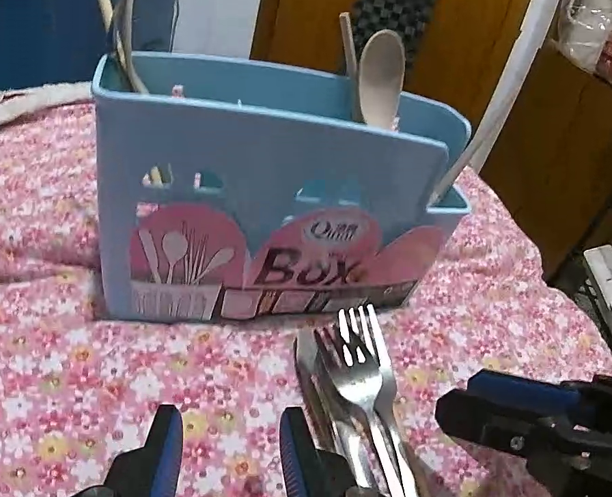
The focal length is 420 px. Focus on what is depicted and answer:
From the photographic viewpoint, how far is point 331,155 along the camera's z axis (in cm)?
16.2

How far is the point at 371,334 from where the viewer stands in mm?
222

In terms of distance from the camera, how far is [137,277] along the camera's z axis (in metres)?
0.179

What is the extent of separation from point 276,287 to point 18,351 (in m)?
0.129

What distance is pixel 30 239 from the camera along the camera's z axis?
0.691ft

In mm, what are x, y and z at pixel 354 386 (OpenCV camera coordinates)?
(25, 64, 192)

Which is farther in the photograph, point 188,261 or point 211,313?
point 211,313

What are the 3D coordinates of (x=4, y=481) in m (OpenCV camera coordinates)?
(-0.116, 0.088, 0.113)

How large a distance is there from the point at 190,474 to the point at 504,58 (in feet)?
5.244

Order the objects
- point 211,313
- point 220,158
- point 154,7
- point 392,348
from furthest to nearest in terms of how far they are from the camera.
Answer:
point 154,7 → point 392,348 → point 211,313 → point 220,158

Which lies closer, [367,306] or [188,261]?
[188,261]

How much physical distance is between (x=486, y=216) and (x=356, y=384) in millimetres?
267

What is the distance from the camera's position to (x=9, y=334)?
161 mm

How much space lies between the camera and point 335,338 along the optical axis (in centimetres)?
21.6

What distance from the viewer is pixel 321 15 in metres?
1.258

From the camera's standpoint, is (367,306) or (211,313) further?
(367,306)

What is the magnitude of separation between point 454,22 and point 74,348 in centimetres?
150.1

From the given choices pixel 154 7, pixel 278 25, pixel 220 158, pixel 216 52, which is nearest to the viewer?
pixel 220 158

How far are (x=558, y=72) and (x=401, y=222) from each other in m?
1.245

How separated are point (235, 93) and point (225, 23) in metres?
1.367

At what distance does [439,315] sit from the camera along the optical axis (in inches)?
10.19

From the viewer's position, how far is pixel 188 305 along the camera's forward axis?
0.196 m

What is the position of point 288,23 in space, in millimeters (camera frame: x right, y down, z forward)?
(-29, -762, 1275)
